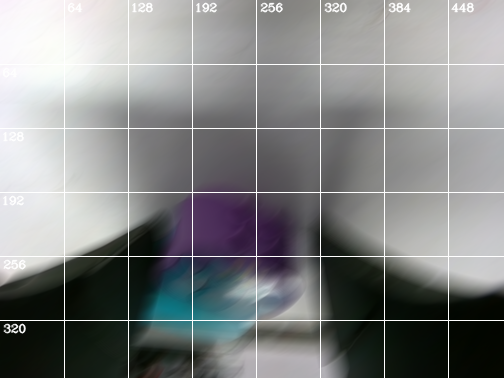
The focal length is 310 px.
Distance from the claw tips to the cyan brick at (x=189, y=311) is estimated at 1.8 inches.
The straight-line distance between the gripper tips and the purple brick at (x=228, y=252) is 1.4 inches.
